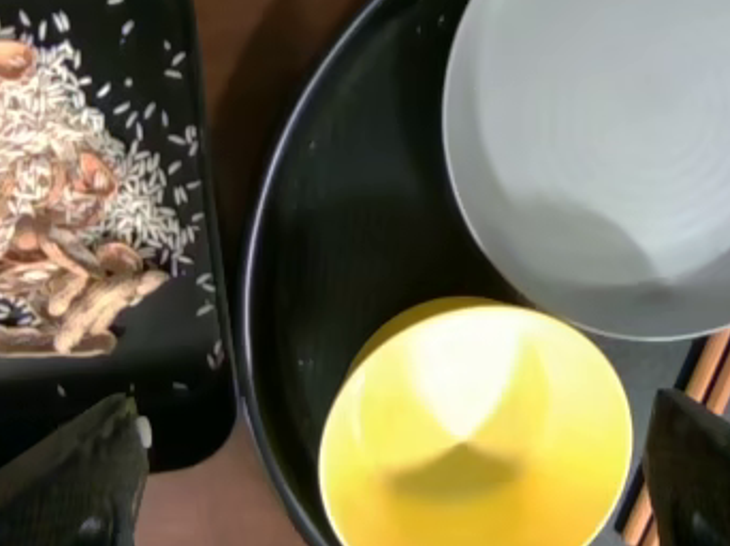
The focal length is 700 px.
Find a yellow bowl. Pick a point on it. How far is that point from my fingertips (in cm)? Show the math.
Where the fingertips would meet: pixel (393, 430), depth ~ 9.5 cm
Yellow bowl: pixel (477, 431), depth ~ 30.7 cm
Forward = object depth - fingertip depth = 30.7 - 9.5 = 21.2 cm
Right of the fingertips ~ 3.5 cm
Down from the fingertips ~ 7.6 cm
Distance = sqrt(forward**2 + right**2 + down**2) = sqrt(21.2**2 + 3.5**2 + 7.6**2) = 22.8 cm
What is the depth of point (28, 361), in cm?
27.7
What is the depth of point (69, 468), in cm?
7.5
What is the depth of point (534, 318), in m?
0.261
